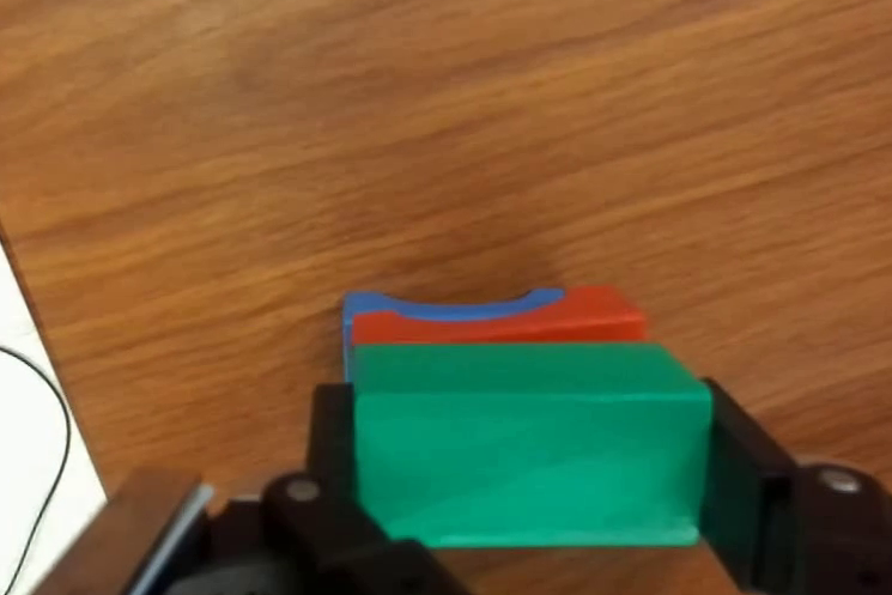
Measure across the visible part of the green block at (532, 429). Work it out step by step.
Actual size ≈ 3.6 cm
Opposite edges: (532, 344), (534, 545)
Size in pixels = √((534 − 532)² + (545 − 344)²) = 201 px
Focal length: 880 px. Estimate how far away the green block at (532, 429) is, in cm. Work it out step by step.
Depth = focal length × actual size ÷ size in pixels = 880 × 3.6 ÷ 201 = 15.8 cm
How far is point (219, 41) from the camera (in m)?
0.214
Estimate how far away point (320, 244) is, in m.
0.225
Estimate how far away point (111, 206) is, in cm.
22.3
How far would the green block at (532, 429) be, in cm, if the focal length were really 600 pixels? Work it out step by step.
Depth = focal length × actual size ÷ size in pixels = 600 × 3.6 ÷ 201 = 10.7 cm
